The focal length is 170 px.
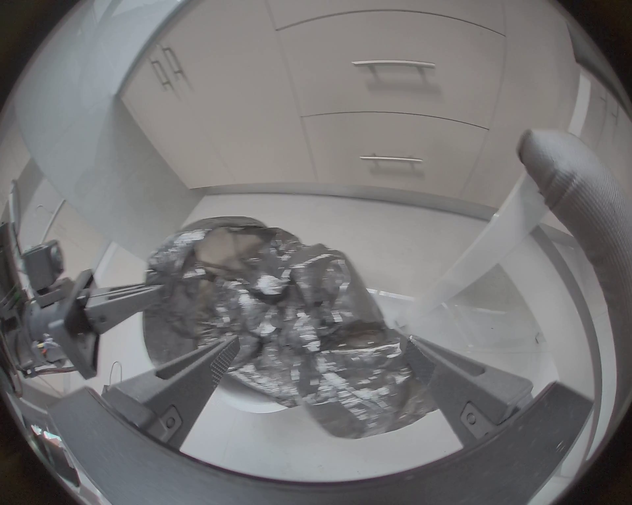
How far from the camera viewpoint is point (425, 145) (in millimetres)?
329

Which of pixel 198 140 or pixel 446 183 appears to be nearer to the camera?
pixel 446 183

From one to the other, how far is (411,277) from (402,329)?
0.481 feet

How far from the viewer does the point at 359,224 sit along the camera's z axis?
0.568m

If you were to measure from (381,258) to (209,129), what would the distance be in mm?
713

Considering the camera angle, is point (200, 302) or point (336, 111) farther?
point (336, 111)

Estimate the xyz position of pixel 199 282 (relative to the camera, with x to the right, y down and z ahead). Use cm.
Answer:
(-11.4, 2.9, 14.8)

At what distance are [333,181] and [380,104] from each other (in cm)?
27.4

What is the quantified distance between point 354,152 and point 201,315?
0.484 metres

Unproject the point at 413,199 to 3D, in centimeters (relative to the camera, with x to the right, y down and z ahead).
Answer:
(34.4, -18.7, 53.5)

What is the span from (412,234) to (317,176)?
1.191ft

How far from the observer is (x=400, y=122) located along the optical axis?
305 millimetres

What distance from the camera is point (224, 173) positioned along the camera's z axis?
63.1cm

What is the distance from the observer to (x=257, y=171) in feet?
1.905

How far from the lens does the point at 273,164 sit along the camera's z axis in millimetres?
535

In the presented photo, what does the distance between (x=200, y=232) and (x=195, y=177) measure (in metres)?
0.819

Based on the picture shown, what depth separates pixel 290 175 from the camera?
0.559 metres

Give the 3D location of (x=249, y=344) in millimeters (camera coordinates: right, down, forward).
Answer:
(-69, 95, 158)

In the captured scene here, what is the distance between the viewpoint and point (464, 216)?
1.613 ft

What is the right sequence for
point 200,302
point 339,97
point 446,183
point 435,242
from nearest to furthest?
point 200,302 < point 339,97 < point 446,183 < point 435,242

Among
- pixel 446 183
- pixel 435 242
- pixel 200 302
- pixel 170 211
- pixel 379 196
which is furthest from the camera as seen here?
pixel 170 211

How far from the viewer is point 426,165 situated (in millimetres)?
371

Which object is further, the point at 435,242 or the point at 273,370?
the point at 435,242
